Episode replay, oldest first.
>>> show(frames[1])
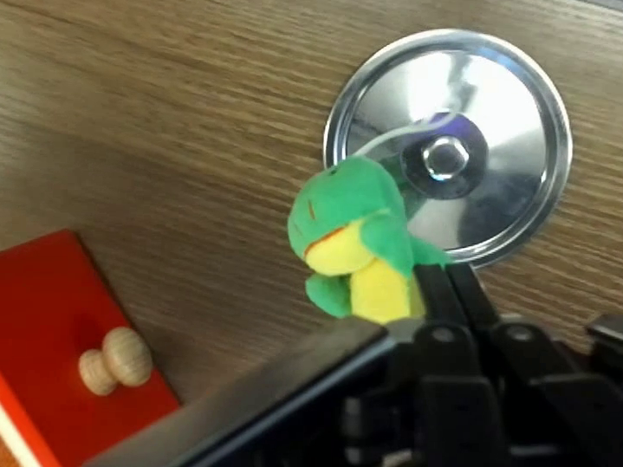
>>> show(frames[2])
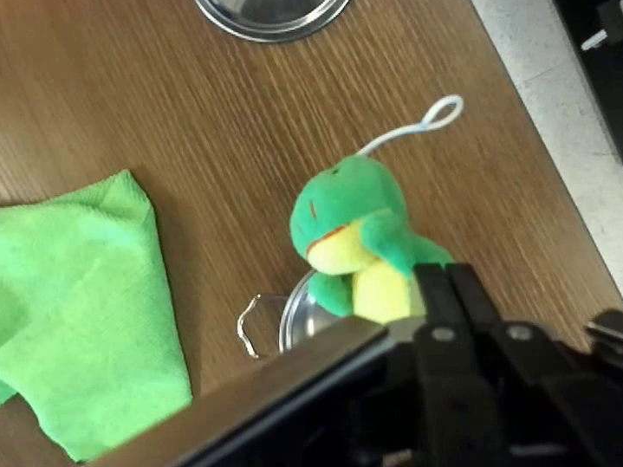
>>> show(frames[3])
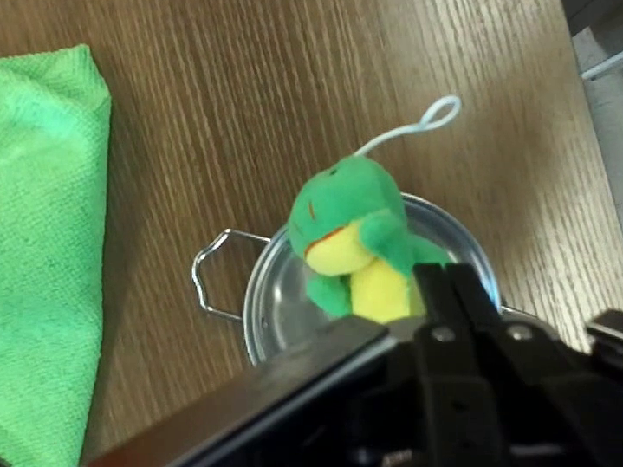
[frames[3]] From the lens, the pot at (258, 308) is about 260 mm away.
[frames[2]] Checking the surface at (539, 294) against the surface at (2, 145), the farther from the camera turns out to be the surface at (2, 145).
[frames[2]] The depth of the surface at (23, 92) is 375 mm.
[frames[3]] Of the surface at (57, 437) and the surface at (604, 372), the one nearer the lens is the surface at (604, 372).
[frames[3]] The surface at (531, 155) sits 277 mm from the camera.
